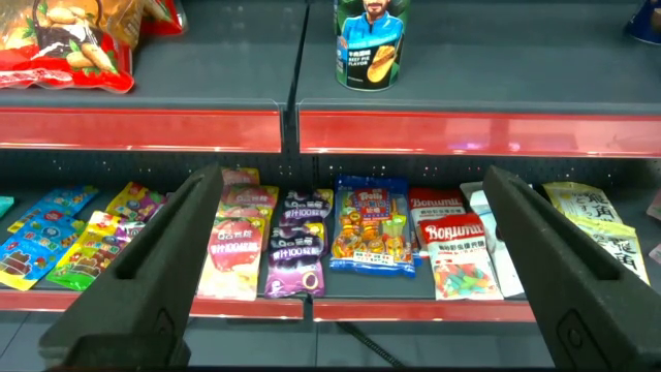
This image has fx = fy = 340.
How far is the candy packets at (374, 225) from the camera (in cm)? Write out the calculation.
Real span ≈ 14.7 cm
Edge pixels: (336, 223), (410, 228)
Span in the image = √((410 − 336)² + (228 − 223)²) = 74 px
Depth = focal length × real span / span in the image = 340 × 14.7 / 74 = 67.5 cm
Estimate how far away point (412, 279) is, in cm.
62.4
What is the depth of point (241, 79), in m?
0.35
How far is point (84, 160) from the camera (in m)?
0.79
